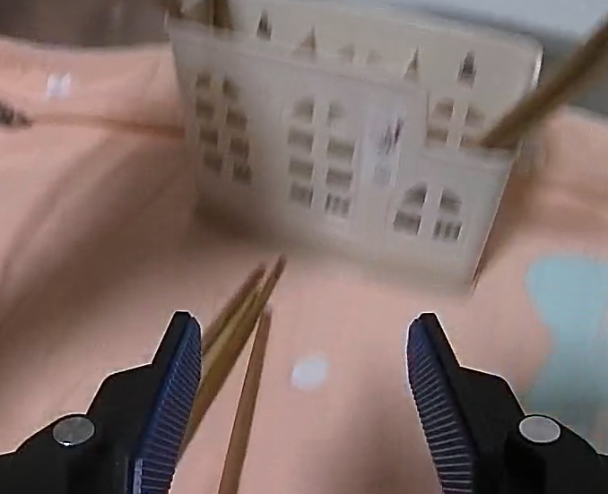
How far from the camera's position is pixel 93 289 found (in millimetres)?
325

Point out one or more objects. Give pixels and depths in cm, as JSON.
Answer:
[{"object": "cream slotted utensil holder", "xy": [347, 153], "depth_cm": 27.6}, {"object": "pink towel", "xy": [33, 297], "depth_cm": 31.7}]

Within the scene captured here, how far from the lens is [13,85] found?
1.568ft

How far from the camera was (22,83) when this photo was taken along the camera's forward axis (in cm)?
47.8

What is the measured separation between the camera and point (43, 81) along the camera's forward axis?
473mm

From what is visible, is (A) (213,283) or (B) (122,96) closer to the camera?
(A) (213,283)

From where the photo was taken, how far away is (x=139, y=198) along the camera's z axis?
1.251ft

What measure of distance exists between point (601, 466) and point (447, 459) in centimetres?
2.9

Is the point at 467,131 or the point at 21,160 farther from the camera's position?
the point at 21,160

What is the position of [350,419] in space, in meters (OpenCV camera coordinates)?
(0.024, 0.089, 0.274)

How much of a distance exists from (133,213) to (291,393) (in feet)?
0.57

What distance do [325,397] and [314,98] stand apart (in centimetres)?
15.2

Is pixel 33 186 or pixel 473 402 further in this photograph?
pixel 33 186

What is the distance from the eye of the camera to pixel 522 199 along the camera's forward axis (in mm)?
382

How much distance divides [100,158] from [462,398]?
37.9cm

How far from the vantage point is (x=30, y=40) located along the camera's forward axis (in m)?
0.46

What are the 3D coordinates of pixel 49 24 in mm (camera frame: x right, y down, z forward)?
(-237, -201, 442)

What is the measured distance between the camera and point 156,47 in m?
0.42
